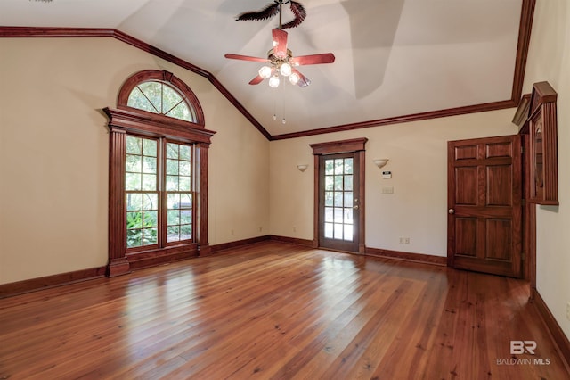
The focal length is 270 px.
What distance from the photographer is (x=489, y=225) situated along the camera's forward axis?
4074 mm

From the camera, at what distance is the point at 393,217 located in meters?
4.99

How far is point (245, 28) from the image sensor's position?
393cm

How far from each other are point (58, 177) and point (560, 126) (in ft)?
17.6

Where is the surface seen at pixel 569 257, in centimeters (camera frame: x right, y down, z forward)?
(212, 50, 198)

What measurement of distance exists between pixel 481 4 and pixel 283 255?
4580 millimetres

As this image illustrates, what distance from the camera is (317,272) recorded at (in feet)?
13.4

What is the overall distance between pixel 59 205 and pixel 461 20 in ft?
18.1

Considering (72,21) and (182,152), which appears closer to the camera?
(72,21)

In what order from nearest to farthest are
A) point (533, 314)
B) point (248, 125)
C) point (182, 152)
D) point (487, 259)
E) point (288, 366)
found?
point (288, 366)
point (533, 314)
point (487, 259)
point (182, 152)
point (248, 125)

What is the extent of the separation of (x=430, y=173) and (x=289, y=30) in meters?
3.26

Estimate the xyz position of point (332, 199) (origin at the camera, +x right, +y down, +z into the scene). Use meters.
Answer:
(1.03, 0.20, 5.78)

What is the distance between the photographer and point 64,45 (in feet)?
11.4

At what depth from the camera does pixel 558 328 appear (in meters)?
2.16

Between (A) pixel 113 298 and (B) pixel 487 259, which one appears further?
(B) pixel 487 259

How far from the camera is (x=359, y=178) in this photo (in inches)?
211

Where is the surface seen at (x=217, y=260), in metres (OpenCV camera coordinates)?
(-1.22, 1.27, 4.83)

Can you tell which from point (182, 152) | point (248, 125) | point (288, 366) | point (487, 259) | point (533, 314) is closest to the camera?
point (288, 366)

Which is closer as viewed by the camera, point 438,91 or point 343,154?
point 438,91

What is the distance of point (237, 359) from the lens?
6.42ft

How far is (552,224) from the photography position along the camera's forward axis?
2436 millimetres

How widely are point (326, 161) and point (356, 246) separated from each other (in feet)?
6.28

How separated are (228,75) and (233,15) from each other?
156 cm
